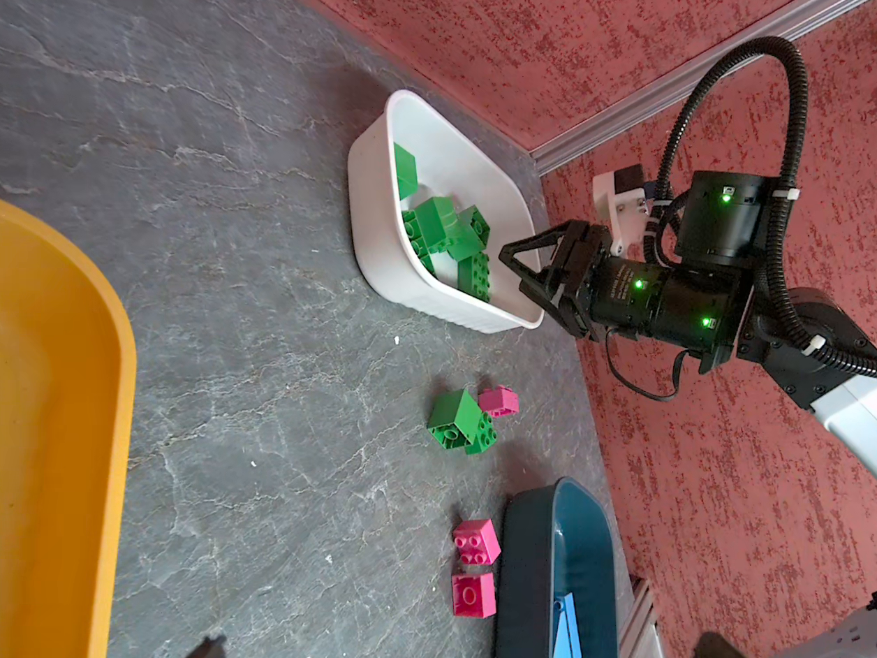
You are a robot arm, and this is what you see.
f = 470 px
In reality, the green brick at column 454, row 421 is 2 inches wide.
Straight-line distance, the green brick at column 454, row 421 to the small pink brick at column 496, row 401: 4 inches.
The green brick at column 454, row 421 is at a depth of 16 inches.
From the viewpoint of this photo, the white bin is 19 inches away.
